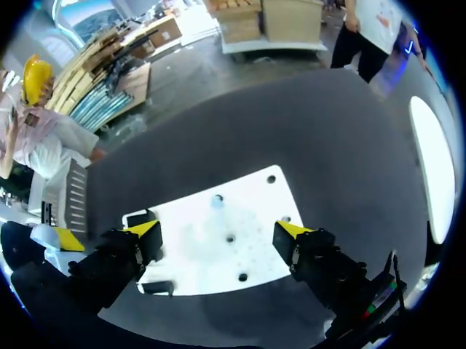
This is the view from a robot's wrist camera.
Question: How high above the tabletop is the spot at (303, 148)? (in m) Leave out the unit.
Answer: 0.000

